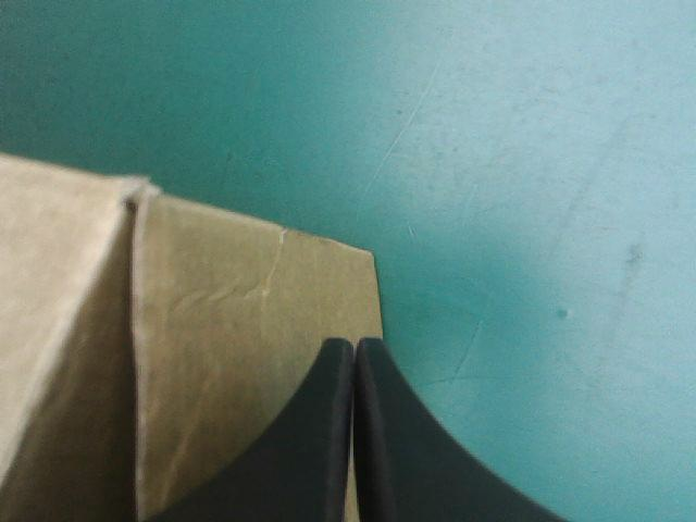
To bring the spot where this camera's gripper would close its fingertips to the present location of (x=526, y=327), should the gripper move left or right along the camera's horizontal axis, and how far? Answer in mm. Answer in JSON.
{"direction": "right", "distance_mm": 79}

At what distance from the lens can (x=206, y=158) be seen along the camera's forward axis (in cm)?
27.7

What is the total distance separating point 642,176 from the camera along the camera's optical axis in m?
0.227

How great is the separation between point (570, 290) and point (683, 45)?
0.111 metres

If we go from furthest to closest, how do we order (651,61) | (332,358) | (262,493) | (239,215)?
(239,215) > (651,61) > (332,358) > (262,493)

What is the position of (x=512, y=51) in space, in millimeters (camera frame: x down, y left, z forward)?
(-81, -73, 238)

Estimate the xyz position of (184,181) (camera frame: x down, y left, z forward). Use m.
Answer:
(-0.029, 0.084, 0.280)

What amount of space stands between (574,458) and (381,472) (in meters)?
0.201

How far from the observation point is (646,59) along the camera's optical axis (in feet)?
0.738

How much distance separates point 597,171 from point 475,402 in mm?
115

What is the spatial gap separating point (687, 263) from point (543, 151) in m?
0.074

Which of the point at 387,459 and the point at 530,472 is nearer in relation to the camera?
the point at 387,459

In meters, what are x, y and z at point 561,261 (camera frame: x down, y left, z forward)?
(0.011, -0.094, 0.235)

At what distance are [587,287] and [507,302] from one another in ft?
0.111

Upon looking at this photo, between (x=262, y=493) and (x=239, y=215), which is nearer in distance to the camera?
(x=262, y=493)

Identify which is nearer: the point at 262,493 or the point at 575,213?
the point at 262,493

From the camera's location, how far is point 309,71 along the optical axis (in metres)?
0.262

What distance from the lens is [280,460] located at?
72mm

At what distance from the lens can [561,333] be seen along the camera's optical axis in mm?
236

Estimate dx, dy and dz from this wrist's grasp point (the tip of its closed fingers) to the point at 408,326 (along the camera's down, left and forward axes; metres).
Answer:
(0.011, -0.028, 0.131)

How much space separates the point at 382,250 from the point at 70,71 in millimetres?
198

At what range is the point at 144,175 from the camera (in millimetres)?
286

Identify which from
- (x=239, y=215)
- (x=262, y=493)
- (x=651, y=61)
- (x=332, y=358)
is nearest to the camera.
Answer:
(x=262, y=493)

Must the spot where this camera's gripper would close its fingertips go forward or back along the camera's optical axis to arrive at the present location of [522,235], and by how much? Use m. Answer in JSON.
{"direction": "forward", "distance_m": 0.117}

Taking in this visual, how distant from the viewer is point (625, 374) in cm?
23.0

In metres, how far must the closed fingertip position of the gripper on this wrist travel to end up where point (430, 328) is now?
0.134

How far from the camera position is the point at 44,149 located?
11.84 inches
